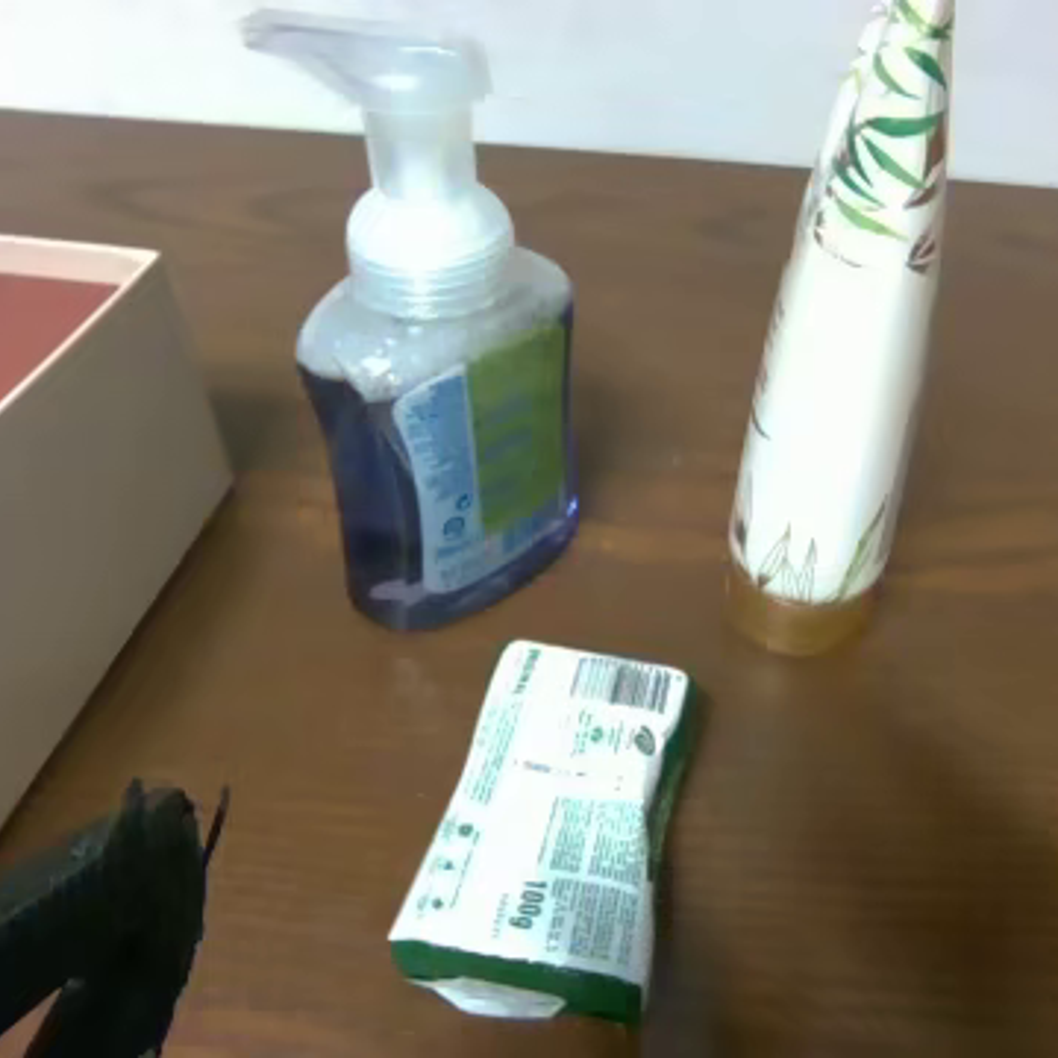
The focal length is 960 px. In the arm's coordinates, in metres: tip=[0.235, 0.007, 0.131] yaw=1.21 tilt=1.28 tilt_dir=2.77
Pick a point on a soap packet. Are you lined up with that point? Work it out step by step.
Soap packet: at (551, 833)
Where the gripper would land if lowered vertically: below the picture
Gap right in the picture ~ -0.024 m
Gap up in the picture ~ 0.069 m
Picture right, in the arm's axes = (cos(yaw), sin(yaw)) = (cos(1.21), sin(1.21)) = (0.353, 0.936)
Picture up, in the arm's axes = (-sin(yaw), cos(yaw)) = (-0.936, 0.353)
Move = gap right * picture right + gap up * picture up = -0.024 * (0.353, 0.936) + 0.069 * (-0.936, 0.353) = (-0.073, 0.002) m
New position = tip + move = (0.235, 0.007) + (-0.073, 0.002) = (0.162, 0.009) m
Length of the move = sqrt((-0.073)**2 + 0.002**2) = 0.073 m
Lined up (within 0.02 m)? 0.073 >= 0.02, so no
